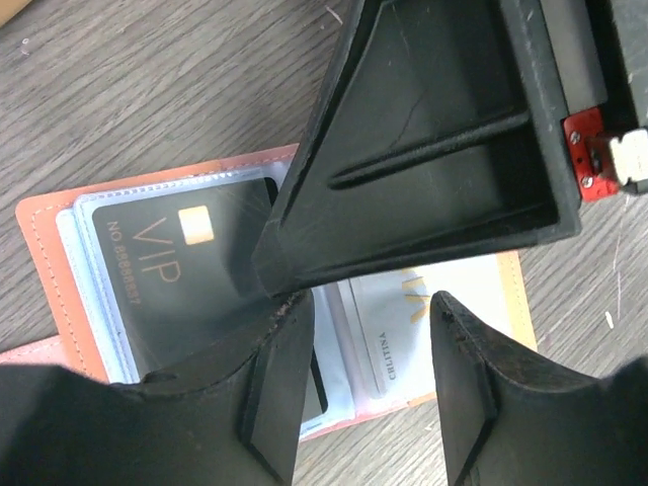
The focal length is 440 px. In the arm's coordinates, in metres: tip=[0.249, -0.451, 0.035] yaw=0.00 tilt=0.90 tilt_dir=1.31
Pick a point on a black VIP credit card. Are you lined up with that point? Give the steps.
Black VIP credit card: at (179, 238)
Spot straight below the gripper: (358, 293)
Gap right in the picture ≈ -0.060 m
Gap up in the picture ≈ 0.020 m
Picture right, in the arm's axes = (cos(yaw), sin(yaw)) = (cos(0.00), sin(0.00)) = (1.000, 0.000)
Picture up, in the arm's axes = (-sin(yaw), cos(yaw)) = (0.000, 1.000)
Move = gap right × picture right + gap up × picture up = -0.060 × (1.000, 0.000) + 0.020 × (0.000, 1.000) = (-0.060, 0.020) m
Goal = tip + move = (0.249, -0.451) + (-0.060, 0.020) = (0.189, -0.431) m
Length of the move = √((-0.060)² + 0.020²) = 0.063 m
Lined up (within 0.02 m)? 0.063 ≥ 0.02, so no
